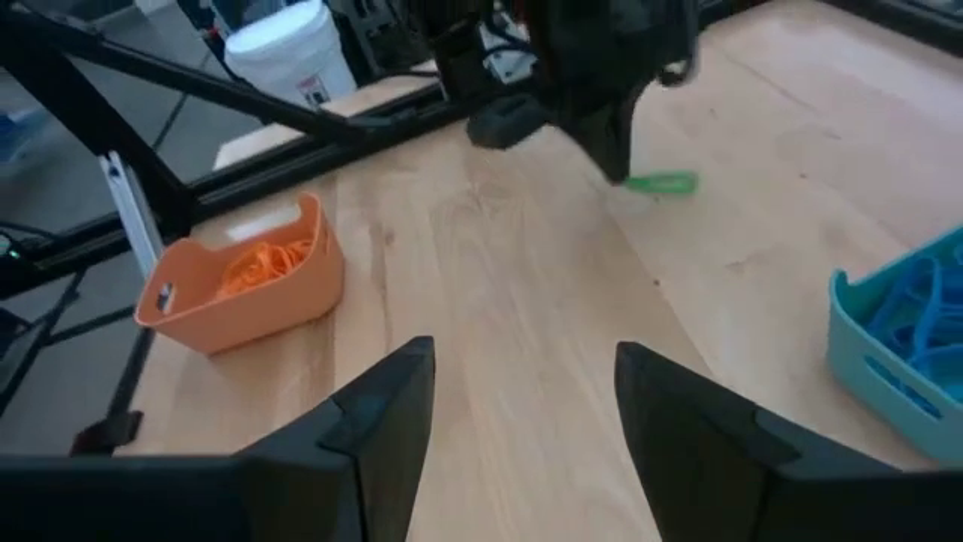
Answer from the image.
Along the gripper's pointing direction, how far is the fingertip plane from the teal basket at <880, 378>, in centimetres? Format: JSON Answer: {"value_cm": 8.6}
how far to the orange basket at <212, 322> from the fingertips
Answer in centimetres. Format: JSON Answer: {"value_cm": 33.8}
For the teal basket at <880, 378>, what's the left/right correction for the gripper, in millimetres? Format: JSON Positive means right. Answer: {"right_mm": 164}
